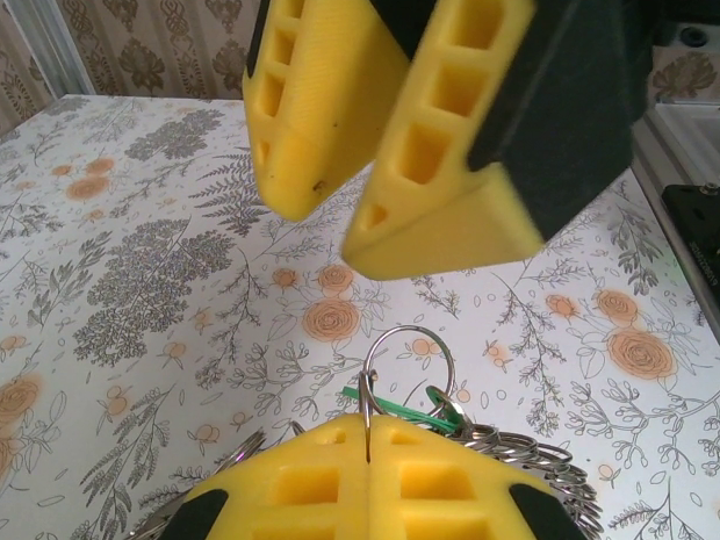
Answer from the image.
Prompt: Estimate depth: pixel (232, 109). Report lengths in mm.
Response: 567 mm

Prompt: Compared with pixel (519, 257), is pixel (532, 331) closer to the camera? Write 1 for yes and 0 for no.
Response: 0

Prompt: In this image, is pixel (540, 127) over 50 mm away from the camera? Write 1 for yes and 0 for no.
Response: 1

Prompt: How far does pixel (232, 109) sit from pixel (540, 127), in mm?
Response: 560 mm

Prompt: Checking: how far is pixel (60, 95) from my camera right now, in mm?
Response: 653 mm

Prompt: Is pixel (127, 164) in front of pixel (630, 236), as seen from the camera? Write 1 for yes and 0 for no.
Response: 0

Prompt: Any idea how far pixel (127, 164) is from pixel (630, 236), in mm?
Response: 490 mm

